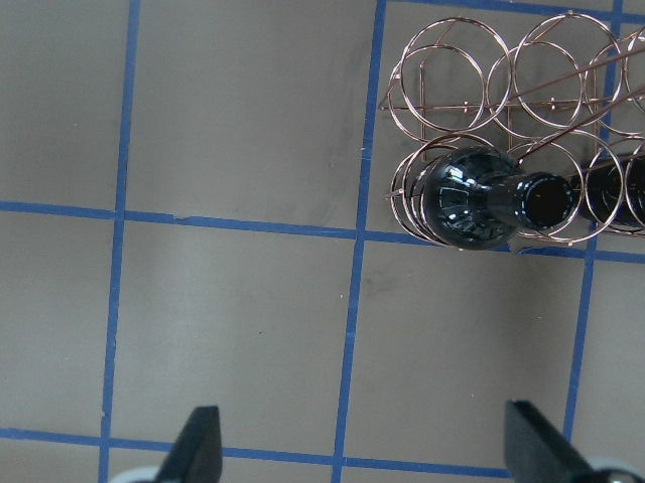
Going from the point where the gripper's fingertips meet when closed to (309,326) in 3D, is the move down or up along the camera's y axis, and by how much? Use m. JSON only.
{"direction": "down", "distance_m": 0.031}

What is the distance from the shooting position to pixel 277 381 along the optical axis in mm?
484

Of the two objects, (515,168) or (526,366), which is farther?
(526,366)

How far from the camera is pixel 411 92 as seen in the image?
1.532 feet

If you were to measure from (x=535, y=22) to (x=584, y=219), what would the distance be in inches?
8.07

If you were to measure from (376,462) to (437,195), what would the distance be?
321mm

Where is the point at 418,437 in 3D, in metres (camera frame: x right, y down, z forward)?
(0.095, 0.209, 0.489)

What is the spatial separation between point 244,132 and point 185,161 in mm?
66

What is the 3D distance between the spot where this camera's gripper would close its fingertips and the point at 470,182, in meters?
0.185

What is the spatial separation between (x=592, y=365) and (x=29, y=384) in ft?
1.926

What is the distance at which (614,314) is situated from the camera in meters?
0.482

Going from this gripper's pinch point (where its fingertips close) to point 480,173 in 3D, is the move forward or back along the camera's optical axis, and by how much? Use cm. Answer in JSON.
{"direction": "forward", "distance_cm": 13.8}

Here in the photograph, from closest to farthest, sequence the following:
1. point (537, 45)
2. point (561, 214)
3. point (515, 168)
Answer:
point (561, 214), point (515, 168), point (537, 45)

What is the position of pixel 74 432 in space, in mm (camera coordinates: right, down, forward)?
(-267, 204, 486)

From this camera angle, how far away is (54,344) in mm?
480

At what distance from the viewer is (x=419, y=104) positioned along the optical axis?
1.535 ft

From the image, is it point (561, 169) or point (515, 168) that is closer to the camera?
point (515, 168)

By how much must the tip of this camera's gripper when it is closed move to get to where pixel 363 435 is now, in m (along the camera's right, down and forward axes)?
(0.026, 0.147, 0.329)

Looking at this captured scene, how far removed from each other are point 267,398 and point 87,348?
19.4 cm

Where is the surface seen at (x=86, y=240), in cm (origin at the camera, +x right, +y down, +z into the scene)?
(-24.7, 0.3, 47.3)

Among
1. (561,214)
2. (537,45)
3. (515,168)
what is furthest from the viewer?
(537,45)

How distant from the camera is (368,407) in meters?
0.486

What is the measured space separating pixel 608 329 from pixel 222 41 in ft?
1.613

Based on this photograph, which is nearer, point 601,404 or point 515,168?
point 515,168

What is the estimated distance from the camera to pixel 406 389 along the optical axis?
485 mm

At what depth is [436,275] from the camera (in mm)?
478

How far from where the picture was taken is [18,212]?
0.471 metres
